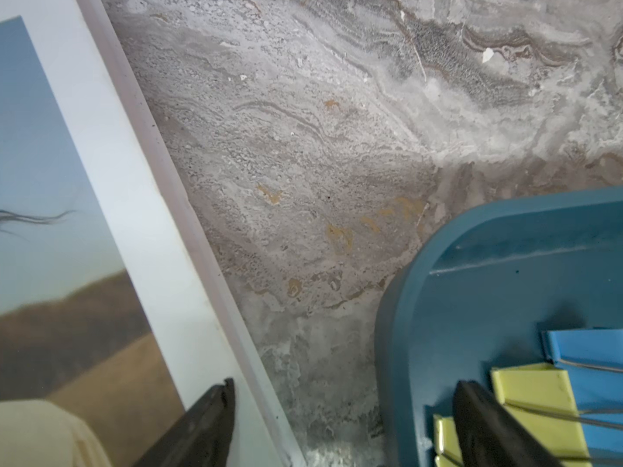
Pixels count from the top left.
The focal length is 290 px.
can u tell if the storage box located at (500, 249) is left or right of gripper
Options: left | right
right
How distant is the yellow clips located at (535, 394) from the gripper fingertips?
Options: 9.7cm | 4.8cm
9.7cm
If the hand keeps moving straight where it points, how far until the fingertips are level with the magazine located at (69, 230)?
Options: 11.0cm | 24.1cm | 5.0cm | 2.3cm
2.3cm
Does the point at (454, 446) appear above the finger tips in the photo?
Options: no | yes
no
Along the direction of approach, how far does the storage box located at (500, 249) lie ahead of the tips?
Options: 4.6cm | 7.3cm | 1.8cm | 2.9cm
7.3cm
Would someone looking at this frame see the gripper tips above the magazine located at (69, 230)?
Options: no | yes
no
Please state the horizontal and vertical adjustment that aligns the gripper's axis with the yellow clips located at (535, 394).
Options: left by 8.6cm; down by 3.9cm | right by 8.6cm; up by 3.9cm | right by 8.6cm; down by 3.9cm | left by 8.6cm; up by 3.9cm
right by 8.6cm; down by 3.9cm
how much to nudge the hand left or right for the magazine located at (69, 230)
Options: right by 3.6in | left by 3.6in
left by 3.6in
